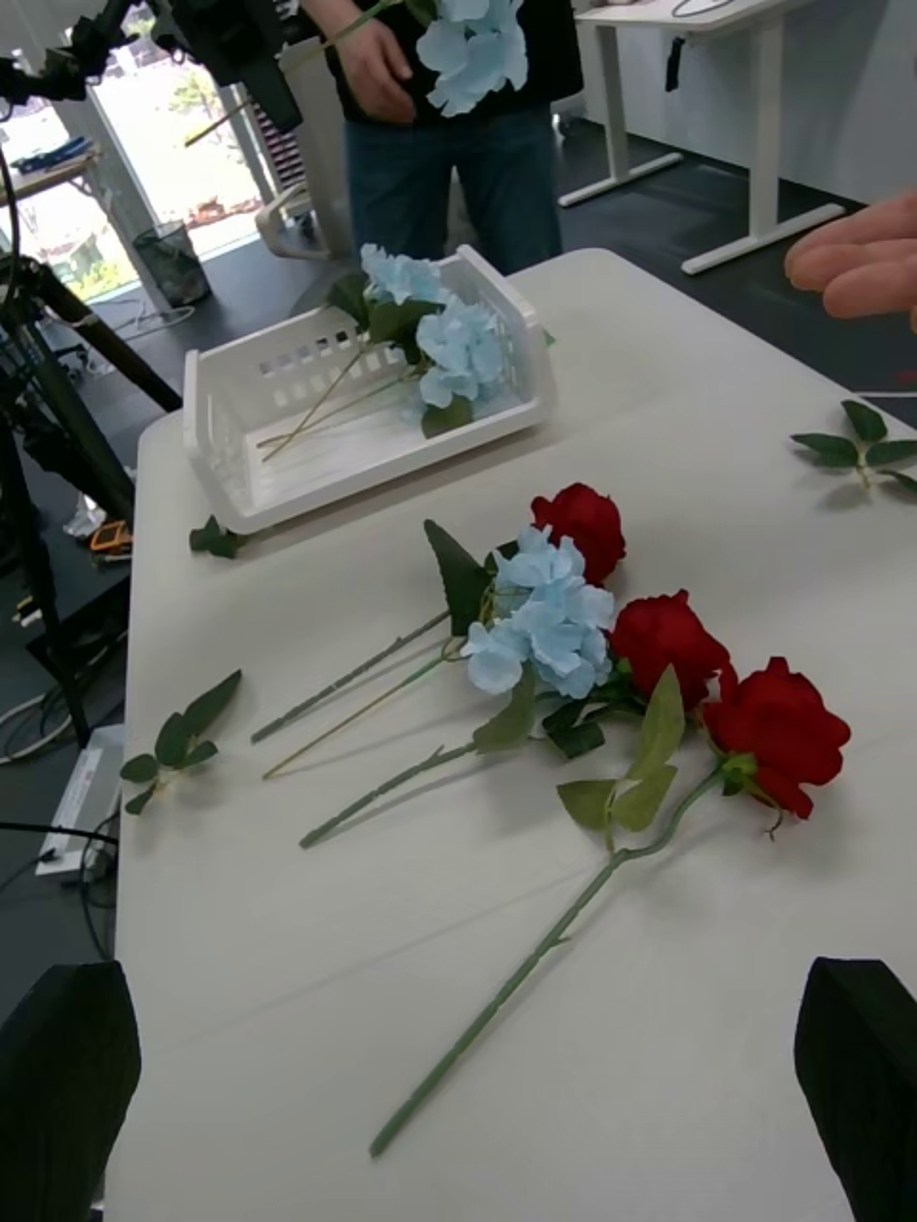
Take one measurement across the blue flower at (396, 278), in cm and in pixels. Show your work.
True size ≈ 9.2 cm
Opposite edges: (364, 269), (447, 292)
Apparent size = √((447 − 364)² + (292 − 269)²) = 86 px
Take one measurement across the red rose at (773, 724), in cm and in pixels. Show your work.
True size ≈ 7.9 cm
Opposite edges: (724, 675), (829, 780)
Apparent size = √((829 − 724)² + (780 − 675)²) = 148 px
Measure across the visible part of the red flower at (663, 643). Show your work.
True size ≈ 7.7 cm
Opposite edges: (634, 601), (702, 699)
Apparent size = √((702 − 634)² + (699 − 601)²) = 119 px
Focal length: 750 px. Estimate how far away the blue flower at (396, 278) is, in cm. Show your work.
Distance = focal length × true size / apparent size = 750 × 9.2 / 86 = 80.2 cm
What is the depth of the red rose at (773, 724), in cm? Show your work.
Distance = focal length × true size / apparent size = 750 × 7.9 / 148 = 40.0 cm
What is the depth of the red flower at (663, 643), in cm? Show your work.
Distance = focal length × true size / apparent size = 750 × 7.7 / 119 = 48.5 cm
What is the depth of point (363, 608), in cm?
66.6
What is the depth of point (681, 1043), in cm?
37.0
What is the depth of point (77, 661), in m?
1.869
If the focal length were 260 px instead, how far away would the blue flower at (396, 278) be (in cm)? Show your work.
Distance = focal length × true size / apparent size = 260 × 9.2 / 86 = 27.8 cm
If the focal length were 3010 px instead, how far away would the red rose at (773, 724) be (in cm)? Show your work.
Distance = focal length × true size / apparent size = 3010 × 7.9 / 148 = 160.7 cm
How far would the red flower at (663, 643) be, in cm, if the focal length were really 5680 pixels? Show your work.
Distance = focal length × true size / apparent size = 5680 × 7.7 / 119 = 367.5 cm
